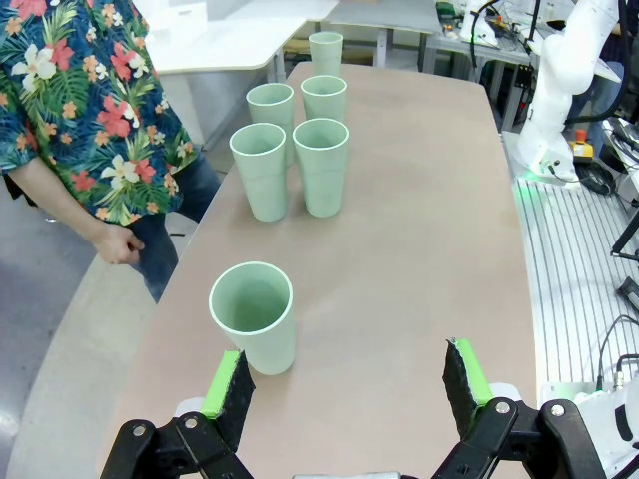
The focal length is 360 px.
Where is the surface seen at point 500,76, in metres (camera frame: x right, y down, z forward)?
(1.192, -1.261, 2.066)

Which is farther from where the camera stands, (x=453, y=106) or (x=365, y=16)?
(x=365, y=16)

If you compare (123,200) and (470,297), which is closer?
(470,297)

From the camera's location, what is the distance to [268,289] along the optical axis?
0.418 meters

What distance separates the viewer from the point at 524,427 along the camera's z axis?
0.085m

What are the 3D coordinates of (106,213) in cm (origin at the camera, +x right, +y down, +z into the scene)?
(-44.8, -9.5, 63.6)

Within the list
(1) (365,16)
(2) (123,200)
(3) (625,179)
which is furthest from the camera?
(1) (365,16)

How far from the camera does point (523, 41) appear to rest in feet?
5.694

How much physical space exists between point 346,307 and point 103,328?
59.11 inches

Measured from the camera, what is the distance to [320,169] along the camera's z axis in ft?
1.802

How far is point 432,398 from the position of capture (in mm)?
455

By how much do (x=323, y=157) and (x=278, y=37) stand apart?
42.69 inches

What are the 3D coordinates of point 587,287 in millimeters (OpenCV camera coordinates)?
(620, 67, 704)

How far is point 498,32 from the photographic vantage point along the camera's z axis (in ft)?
5.775

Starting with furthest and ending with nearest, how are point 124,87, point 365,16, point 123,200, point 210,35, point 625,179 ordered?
point 365,16 → point 210,35 → point 625,179 → point 123,200 → point 124,87

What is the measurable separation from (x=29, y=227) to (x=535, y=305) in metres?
2.918

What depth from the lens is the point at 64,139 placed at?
1.632ft

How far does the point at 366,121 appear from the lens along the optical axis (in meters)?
0.858

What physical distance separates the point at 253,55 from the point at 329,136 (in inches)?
32.91

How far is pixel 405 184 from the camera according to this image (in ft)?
2.332

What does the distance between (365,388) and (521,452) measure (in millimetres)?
398

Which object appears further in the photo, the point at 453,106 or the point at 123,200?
the point at 453,106

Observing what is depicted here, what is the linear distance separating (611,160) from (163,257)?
4.817 feet
